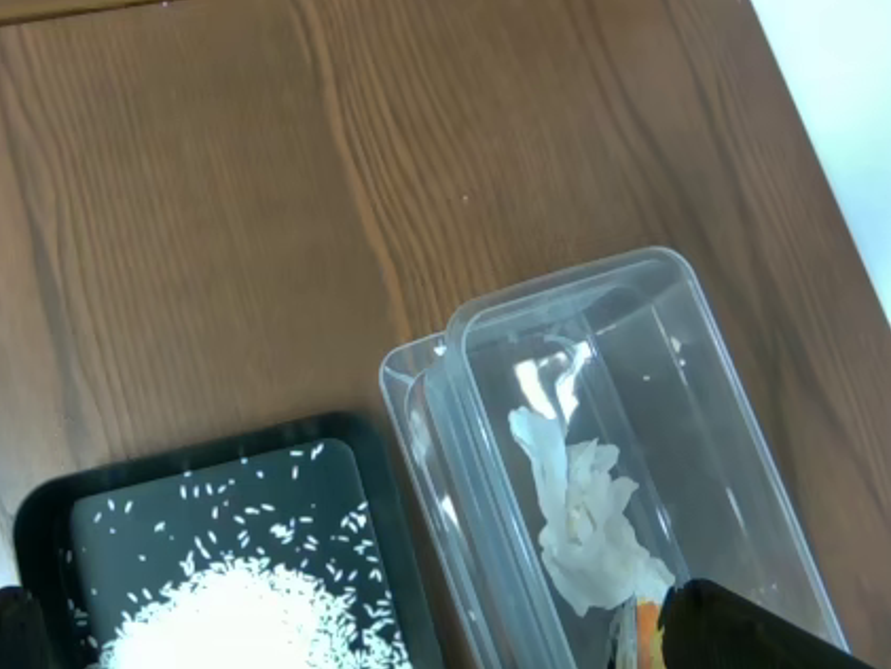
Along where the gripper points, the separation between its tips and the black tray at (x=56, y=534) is 21.8 centimetres.
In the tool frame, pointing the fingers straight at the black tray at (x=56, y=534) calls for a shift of 15.5 centimetres to the left and 16.2 centimetres down.
